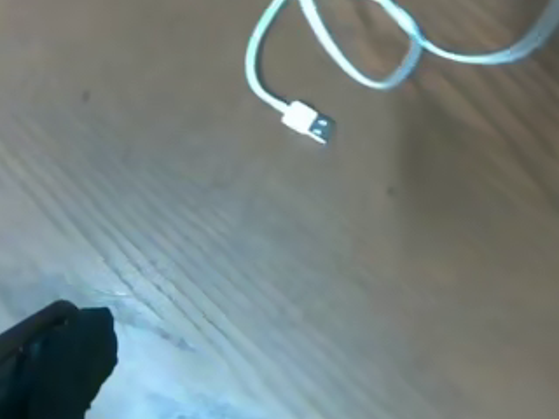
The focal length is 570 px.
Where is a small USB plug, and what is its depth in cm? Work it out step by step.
Pixel: (304, 121)
Endpoints: (285, 110), (331, 133)
Span in pixels = sqrt((331 - 285)^2 + (133 - 110)^2) = 51 px
Real span: about 2.8 cm
Distance from the camera = focal length * real span / span in pixels = 570 * 2.8 / 51 = 31.3 cm
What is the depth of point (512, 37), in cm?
33.8
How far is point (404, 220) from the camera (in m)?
0.32
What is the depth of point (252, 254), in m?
0.31
